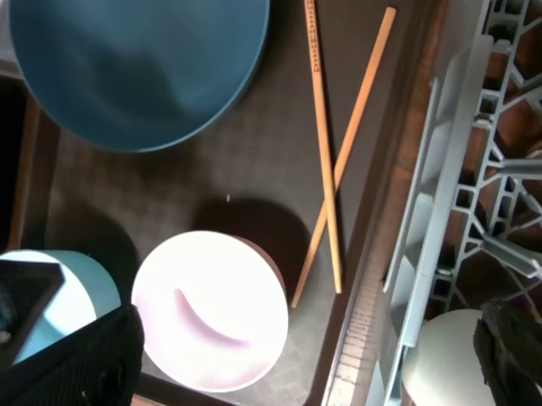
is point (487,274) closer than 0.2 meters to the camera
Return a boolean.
False
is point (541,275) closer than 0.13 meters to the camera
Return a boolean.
False
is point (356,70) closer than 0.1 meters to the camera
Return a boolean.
False
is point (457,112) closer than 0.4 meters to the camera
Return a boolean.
True
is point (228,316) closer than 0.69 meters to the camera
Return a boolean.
True
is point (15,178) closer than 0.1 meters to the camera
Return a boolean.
False
